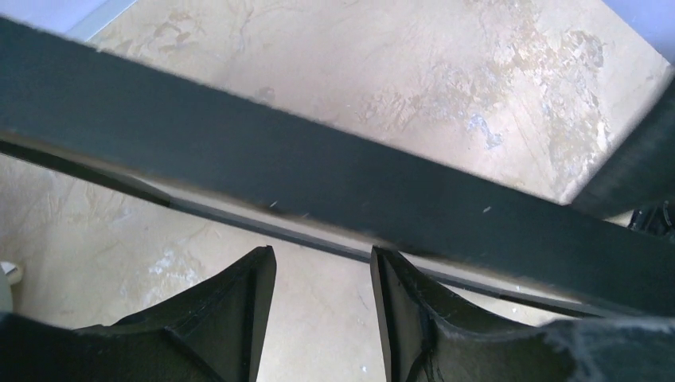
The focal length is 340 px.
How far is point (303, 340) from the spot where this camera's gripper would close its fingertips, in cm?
27.1

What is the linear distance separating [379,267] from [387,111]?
34.5 cm

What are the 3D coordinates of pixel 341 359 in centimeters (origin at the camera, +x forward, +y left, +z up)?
(38.4, 0.2, -18.6)

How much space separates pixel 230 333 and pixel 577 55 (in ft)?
2.158

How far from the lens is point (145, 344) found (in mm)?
51

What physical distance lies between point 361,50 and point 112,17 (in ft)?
0.976

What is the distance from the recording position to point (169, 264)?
1.185ft

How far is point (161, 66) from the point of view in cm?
39.2

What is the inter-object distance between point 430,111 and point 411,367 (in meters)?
0.420

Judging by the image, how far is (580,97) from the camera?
1.727ft

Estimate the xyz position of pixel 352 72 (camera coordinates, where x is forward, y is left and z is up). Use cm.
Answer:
(44.5, -1.2, 15.9)

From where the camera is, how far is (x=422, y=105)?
460 millimetres

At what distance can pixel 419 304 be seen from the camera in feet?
0.270

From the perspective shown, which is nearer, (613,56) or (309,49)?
(309,49)

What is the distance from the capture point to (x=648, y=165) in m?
0.105

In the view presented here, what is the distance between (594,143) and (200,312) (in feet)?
2.019

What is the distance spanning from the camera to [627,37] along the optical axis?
0.572 meters

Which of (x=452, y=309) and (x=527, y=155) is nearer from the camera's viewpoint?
(x=452, y=309)

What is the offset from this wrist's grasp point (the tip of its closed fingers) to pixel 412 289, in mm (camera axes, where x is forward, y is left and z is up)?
(-54, -27, -1)

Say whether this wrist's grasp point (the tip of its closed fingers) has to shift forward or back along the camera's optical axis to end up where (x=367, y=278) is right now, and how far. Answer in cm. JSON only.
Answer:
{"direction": "forward", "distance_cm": 25.7}

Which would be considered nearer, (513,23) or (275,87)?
(275,87)

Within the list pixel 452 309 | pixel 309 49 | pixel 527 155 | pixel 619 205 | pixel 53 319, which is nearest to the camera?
pixel 452 309

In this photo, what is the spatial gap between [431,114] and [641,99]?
0.387 metres

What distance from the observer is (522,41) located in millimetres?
518

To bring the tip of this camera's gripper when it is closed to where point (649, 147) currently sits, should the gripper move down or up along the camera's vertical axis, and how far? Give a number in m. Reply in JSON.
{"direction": "up", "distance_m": 0.039}

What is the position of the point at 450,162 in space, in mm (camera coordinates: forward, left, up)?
(453, -144, 42)

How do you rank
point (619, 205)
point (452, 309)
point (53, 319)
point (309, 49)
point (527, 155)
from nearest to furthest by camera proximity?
point (452, 309) → point (619, 205) → point (53, 319) → point (309, 49) → point (527, 155)
